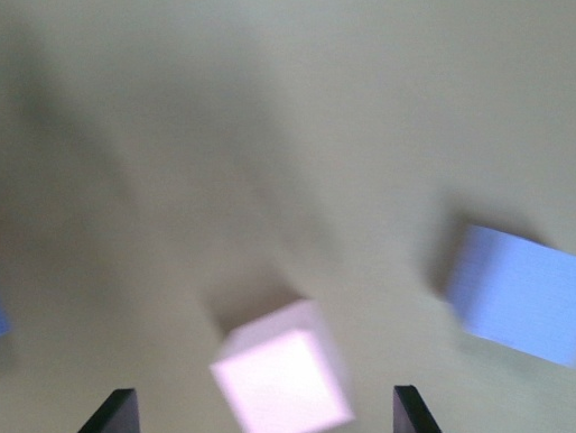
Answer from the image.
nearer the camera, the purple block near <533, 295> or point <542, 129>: purple block near <533, 295>
